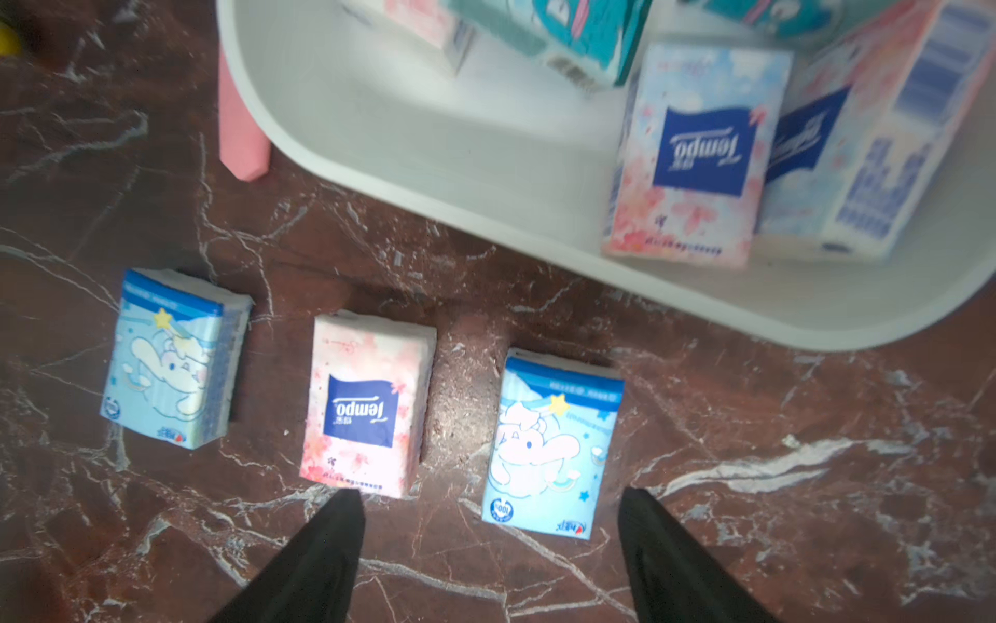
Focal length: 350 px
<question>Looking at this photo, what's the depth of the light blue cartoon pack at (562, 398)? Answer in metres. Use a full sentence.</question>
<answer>The light blue cartoon pack at (562, 398) is at a depth of 0.153 metres.</answer>
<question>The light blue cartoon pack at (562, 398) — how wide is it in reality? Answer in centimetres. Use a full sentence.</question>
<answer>From the image, the width of the light blue cartoon pack at (562, 398) is estimated at 5.0 centimetres.</answer>
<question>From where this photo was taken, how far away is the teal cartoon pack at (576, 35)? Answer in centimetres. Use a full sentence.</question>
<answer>The estimated depth of the teal cartoon pack at (576, 35) from the camera is 12.5 centimetres.</answer>
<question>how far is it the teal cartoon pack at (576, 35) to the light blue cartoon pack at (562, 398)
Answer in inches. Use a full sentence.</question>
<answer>distance from the teal cartoon pack at (576, 35) to the light blue cartoon pack at (562, 398) is roughly 5.2 inches</answer>
